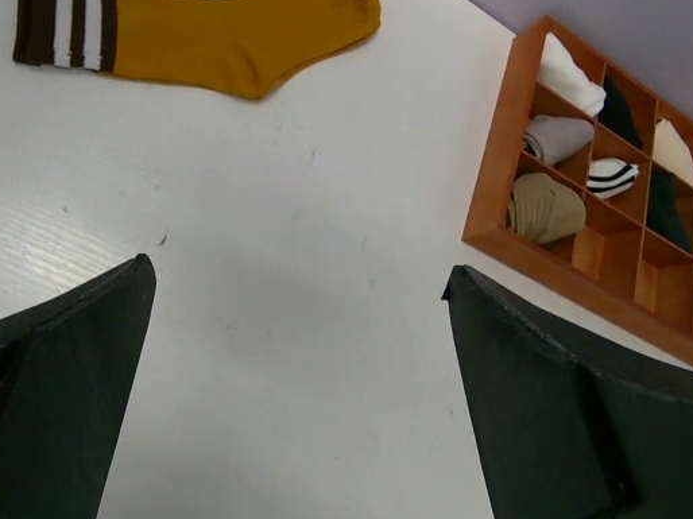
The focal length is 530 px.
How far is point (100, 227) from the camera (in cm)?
37.3
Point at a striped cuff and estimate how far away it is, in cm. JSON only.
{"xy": [68, 14], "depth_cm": 39.0}
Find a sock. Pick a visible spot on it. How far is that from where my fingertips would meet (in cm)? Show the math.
Where the fingertips would meet: at (300, 275), depth ~ 14.9 cm
Sock: at (240, 46), depth ~ 44.4 cm
Ahead = object depth - fingertip depth = 44.4 - 14.9 = 29.5 cm
Right of the fingertips ~ -6.2 cm
Down from the fingertips ~ -15.7 cm
Distance = sqrt(ahead**2 + right**2 + down**2) = sqrt(29.5**2 + (-6.2)**2 + (-15.7)**2) = 34.0 cm
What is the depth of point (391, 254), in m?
0.461
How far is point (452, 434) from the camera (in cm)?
44.2
